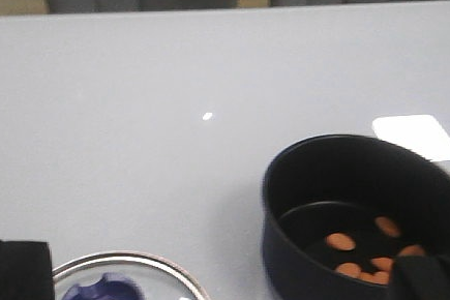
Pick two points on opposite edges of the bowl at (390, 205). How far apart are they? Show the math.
Physical size ≈ 17.1 cm
Edge pixels: (279, 294), (426, 160)
Apparent size = √((426 − 279)² + (294 − 160)²) = 199 px
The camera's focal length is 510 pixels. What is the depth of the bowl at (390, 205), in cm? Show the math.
Depth = focal length × physical size / apparent size = 510 × 17.1 / 199 = 43.8 cm
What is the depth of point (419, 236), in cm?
46.2
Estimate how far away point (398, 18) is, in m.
0.85
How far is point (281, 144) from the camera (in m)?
0.59
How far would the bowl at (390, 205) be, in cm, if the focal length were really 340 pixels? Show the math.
Depth = focal length × physical size / apparent size = 340 × 17.1 / 199 = 29.2 cm
